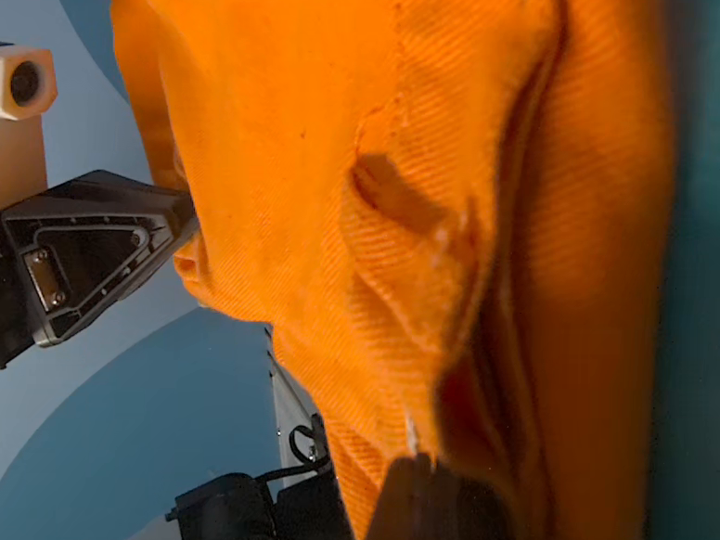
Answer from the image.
Camera distance of the point at x=33, y=292? A rough figure will do. Reply in plain English.
Answer:
Its depth is about 0.31 m.
Please determine how far apart the point at x=556, y=534 and the point at x=95, y=200 are. A rough figure will do. Reply in plain English.
Answer:
Close to 0.28 m.
If you measured from the camera, would the point at x=556, y=534 or the point at x=95, y=200 be closer? Reply in plain English.
Answer:
The point at x=556, y=534 sits closer.
Which one is farther, camera-wise: the point at x=166, y=216 or the point at x=320, y=500? Reply in plain English.
Answer:
That's the point at x=320, y=500.
Which is more close to camera, the point at x=495, y=191 or the point at x=132, y=477? Reply in plain English.
Answer:
The point at x=495, y=191 sits closer.
If you measured straight from the point at x=132, y=477 to the point at x=495, y=191 with a ruler, what would you get? A rough figure will do. Reply in plain English.
Answer:
approx 0.90 m
